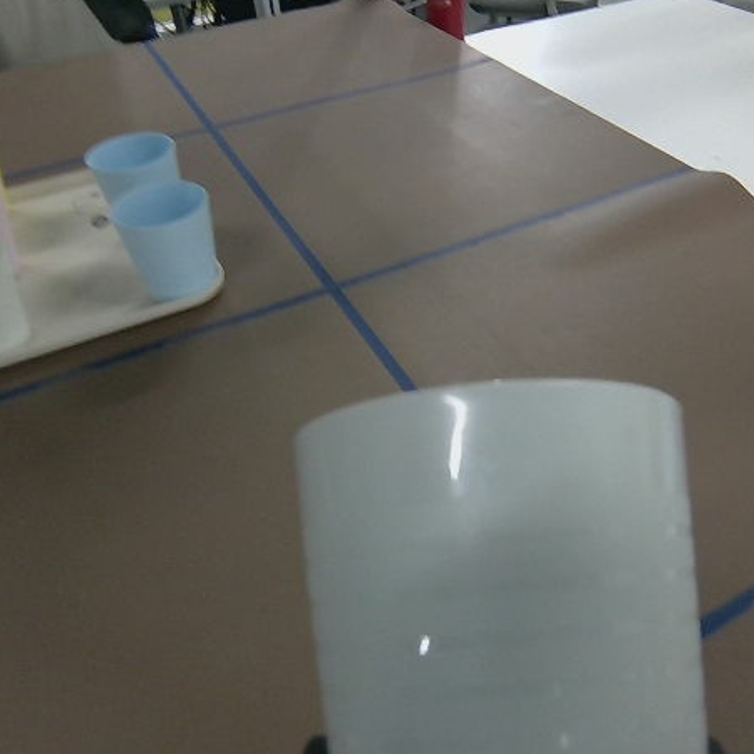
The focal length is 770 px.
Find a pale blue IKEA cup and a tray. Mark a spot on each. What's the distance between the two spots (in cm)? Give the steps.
Pale blue IKEA cup: pixel (163, 222), depth ≈ 65.4 cm
Tray: pixel (81, 285), depth ≈ 68.3 cm
Difference in the image plane ≈ 9.8 cm
Depth difference = 68.3 - 65.4 = 2.9 cm
Distance = √(difference in the image plane² + depth difference²) = √(9.8² + 2.9²) = 10.2 cm
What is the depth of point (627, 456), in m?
0.116
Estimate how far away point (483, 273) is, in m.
0.668
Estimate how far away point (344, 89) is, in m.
1.011
